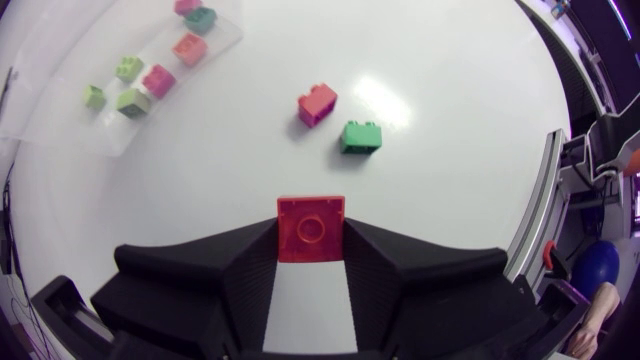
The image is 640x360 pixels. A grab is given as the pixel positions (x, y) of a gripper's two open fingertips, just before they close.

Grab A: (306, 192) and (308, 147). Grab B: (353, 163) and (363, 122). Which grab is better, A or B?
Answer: B

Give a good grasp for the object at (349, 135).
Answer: [[357, 119], [358, 164]]

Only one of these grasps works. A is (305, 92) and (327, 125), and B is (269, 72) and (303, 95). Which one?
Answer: A

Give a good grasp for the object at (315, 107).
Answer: [[298, 93], [332, 124]]

